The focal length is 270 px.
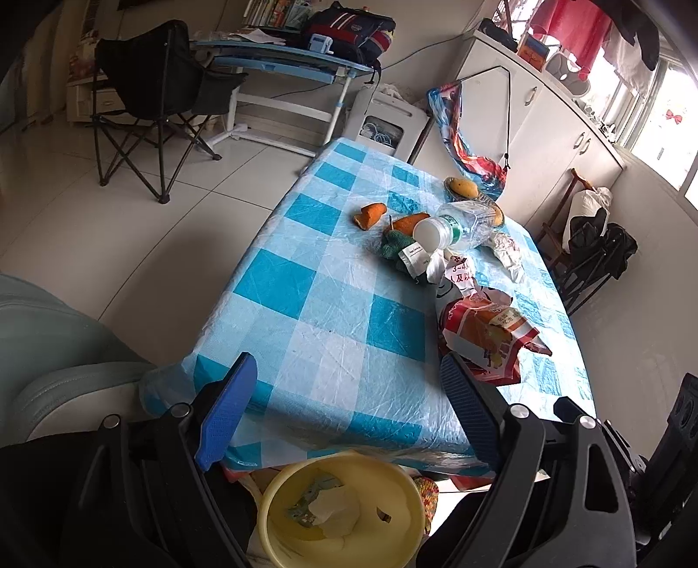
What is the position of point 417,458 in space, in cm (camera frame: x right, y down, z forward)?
(6.4, 16.0, 20.3)

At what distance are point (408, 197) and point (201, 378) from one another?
1.263 feet

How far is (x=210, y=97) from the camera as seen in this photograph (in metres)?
0.702

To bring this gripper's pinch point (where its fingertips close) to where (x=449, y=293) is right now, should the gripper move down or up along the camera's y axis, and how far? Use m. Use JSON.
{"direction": "up", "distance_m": 0.026}

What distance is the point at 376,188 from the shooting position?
39.4cm

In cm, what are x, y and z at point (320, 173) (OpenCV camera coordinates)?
(-3.9, -15.9, 36.6)

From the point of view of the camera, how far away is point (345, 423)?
0.542 ft

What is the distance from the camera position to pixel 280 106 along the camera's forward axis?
114.2 centimetres

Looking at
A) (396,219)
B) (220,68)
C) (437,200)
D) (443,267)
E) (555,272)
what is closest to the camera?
(443,267)

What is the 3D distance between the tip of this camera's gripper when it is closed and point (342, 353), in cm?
6.9

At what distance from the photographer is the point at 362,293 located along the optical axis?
0.803 ft

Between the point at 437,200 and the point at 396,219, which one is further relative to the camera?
the point at 437,200

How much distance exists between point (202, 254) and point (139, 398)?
22.61 inches

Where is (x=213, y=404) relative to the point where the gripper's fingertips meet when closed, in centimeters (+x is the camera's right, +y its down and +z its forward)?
(-4.4, 0.5, -5.6)

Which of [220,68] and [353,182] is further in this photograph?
[220,68]

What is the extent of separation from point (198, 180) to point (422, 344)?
1.123 meters

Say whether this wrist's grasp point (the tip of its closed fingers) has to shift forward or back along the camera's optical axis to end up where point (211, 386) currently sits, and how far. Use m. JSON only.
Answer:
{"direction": "back", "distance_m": 0.046}

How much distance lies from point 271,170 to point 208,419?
50.51 inches

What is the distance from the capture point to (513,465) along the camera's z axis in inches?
1.84

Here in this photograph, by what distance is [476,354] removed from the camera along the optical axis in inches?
7.74

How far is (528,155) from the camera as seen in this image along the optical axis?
107.0cm

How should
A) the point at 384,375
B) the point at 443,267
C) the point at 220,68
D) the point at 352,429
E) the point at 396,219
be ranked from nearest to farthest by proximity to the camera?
the point at 352,429
the point at 384,375
the point at 443,267
the point at 396,219
the point at 220,68

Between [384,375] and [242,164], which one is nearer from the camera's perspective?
[384,375]

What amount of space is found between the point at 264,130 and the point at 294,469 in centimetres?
169.7

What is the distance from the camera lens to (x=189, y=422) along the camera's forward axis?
0.065m

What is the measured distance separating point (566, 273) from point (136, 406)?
1.653 m

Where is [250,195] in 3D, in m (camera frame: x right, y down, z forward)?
(-0.391, -0.356, 0.999)
